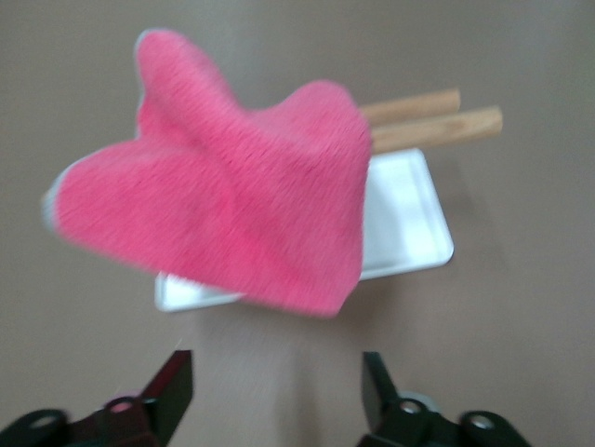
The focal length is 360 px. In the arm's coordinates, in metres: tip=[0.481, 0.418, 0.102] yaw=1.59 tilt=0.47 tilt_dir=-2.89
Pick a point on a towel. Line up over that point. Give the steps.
Towel: pixel (228, 196)
Spot straight below the gripper: (304, 364)
Gap right in the picture ~ -0.019 m
Gap up in the picture ~ 0.073 m
Picture right, in the arm's axes = (cos(yaw), sin(yaw)) = (cos(1.59), sin(1.59)) = (-0.019, 1.000)
Picture up, in the arm's axes = (-sin(yaw), cos(yaw)) = (-1.000, -0.019)
Move = gap right * picture right + gap up * picture up = -0.019 * (-0.019, 1.000) + 0.073 * (-1.000, -0.019) = (-0.073, -0.020) m
Goal = tip + move = (0.481, 0.418) + (-0.073, -0.020) = (0.408, 0.398) m
Length of the move = sqrt((-0.073)**2 + (-0.020)**2) = 0.076 m
Lined up before the move (within 0.02 m)? 0.076 >= 0.02, so no
